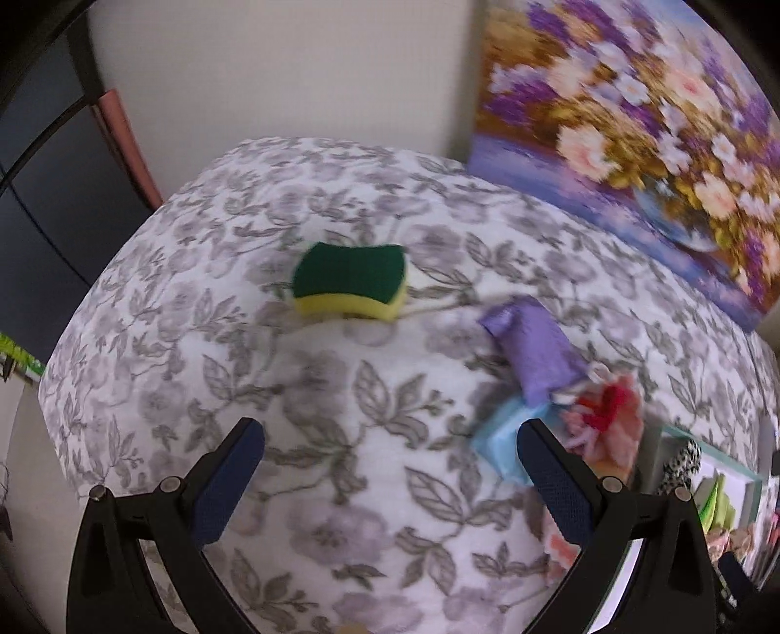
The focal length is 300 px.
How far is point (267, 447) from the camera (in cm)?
21.3
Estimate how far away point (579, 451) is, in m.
0.162
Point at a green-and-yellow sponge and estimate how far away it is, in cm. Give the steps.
Pixel: (361, 280)
Opposite edges: (293, 279), (405, 283)
Span in pixels = √((405 − 293)² + (283 − 279)²) = 112 px
Actual span ≈ 9.7 cm
Depth = focal length × actual span ÷ span in pixels = 300 × 9.7 ÷ 112 = 26.0 cm
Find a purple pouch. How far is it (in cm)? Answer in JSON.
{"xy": [545, 362], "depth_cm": 19.7}
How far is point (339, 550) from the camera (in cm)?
17.4
